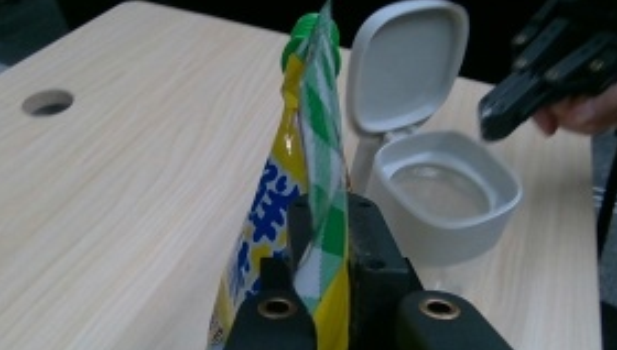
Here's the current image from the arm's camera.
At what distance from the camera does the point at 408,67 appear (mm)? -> It's roughly 286 mm from the lens.
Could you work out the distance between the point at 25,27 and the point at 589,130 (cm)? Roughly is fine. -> roughly 221 cm
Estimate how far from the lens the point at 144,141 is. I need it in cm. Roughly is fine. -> About 44 cm.
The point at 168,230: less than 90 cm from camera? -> yes
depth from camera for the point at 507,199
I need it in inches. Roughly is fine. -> It's about 11 in away.
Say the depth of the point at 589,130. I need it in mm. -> The depth is 350 mm.
